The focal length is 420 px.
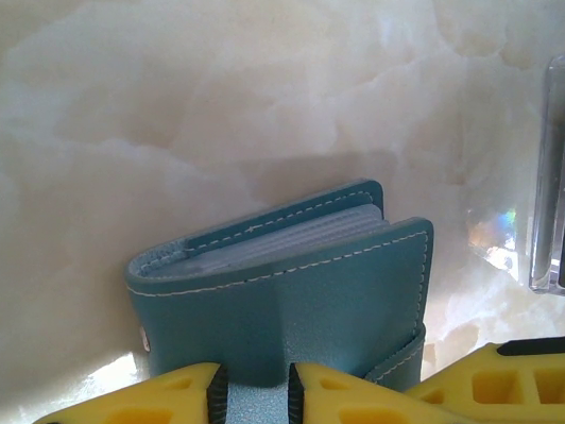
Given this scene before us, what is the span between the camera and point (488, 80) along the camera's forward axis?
0.483 feet

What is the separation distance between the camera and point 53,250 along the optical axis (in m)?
0.081

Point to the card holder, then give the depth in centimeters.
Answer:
[281, 289], 8.9 centimeters

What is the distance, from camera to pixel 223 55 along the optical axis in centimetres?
9.3

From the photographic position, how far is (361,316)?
10.3 cm

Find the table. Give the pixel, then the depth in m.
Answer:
[186, 98], 0.090 m

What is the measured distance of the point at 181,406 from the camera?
2.62 inches

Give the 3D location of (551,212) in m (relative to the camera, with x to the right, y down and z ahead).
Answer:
(0.116, 0.000, 0.187)

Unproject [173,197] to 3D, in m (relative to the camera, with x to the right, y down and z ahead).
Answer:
(-0.025, -0.003, 0.094)

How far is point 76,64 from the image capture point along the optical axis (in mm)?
77

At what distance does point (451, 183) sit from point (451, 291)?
0.045 m

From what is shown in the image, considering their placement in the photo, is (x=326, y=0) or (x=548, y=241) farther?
(x=548, y=241)

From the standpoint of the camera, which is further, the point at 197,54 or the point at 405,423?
the point at 197,54

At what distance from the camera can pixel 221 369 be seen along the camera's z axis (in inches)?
3.32

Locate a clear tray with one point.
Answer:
[547,172]

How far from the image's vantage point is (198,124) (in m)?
0.093

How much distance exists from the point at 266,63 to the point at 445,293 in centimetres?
11.5

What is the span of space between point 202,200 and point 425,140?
0.255ft

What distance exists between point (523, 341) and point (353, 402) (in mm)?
63

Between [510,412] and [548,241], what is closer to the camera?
[510,412]
